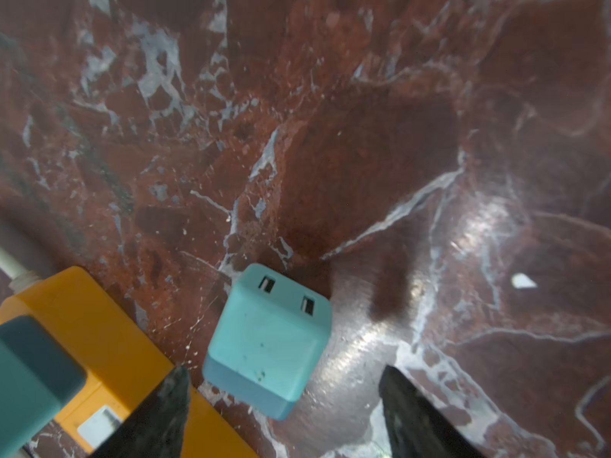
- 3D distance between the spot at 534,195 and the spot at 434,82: 49mm
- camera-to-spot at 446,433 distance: 66mm
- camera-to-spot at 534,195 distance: 95mm
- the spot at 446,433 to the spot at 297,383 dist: 49mm
